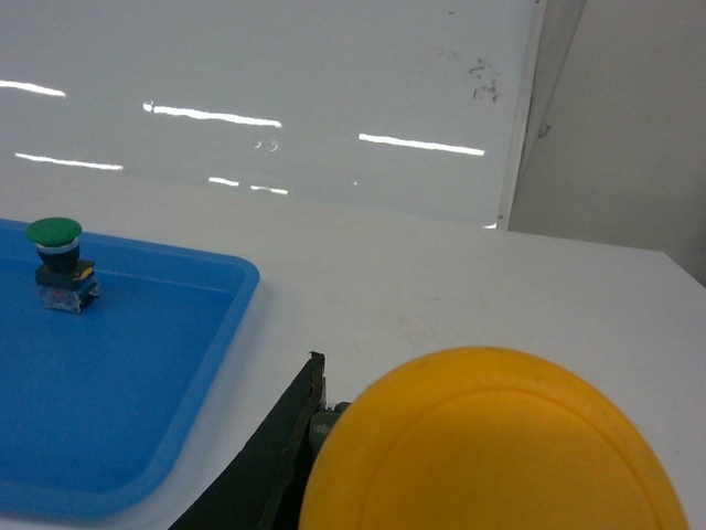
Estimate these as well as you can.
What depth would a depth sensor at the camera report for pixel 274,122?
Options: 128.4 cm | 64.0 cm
64.0 cm
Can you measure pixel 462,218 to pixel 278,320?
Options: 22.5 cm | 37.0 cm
37.0 cm
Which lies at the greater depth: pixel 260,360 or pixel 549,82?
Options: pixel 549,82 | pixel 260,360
pixel 549,82
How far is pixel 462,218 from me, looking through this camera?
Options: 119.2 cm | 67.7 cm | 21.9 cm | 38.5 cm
67.7 cm
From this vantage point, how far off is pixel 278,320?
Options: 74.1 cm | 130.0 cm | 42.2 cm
42.2 cm
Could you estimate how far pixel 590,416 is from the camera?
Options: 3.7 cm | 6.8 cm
6.8 cm
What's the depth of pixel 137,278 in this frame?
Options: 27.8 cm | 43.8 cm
43.8 cm
